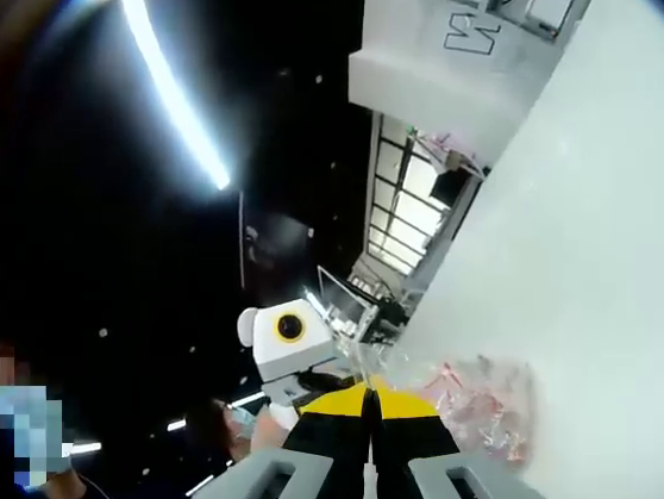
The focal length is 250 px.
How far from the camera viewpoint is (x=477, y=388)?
15.8cm

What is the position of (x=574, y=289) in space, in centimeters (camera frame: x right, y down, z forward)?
(16.0, 2.3, 10.8)

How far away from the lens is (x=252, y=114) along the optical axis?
2114mm

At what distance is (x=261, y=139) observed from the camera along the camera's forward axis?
94.11 inches

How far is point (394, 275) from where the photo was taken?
18.524 ft

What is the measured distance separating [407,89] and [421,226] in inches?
120.34

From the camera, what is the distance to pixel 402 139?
3559mm

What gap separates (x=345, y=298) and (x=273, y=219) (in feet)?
1.275

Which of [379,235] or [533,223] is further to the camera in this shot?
[379,235]

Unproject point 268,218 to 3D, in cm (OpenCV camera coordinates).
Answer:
(-23.1, -11.3, 88.9)

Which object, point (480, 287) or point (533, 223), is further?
point (480, 287)

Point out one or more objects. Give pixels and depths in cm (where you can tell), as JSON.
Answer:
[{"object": "bag", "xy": [481, 411], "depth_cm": 13.1}, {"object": "person", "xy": [35, 453]}]

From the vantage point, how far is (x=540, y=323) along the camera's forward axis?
0.427 feet

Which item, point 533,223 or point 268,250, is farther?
point 268,250

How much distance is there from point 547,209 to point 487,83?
2450 mm

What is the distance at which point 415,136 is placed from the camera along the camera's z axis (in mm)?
2521

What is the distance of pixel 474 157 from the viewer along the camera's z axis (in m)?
2.282

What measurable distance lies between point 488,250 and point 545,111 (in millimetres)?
455
